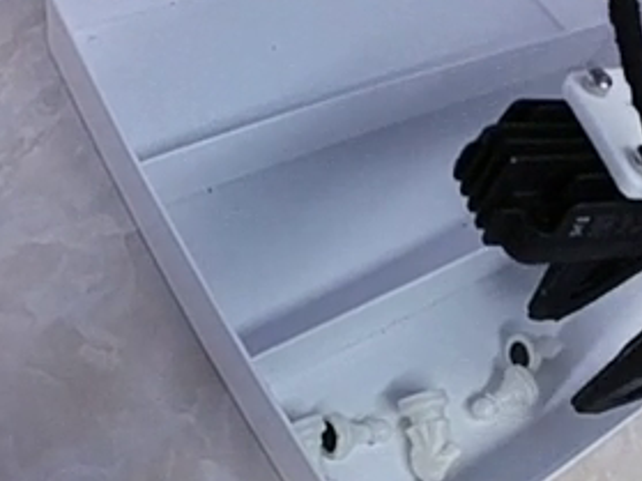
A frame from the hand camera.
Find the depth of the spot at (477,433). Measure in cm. approximately 28.1 cm
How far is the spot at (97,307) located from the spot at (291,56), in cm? approximately 15.0 cm
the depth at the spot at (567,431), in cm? approximately 28.1 cm
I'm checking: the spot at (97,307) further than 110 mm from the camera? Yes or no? yes
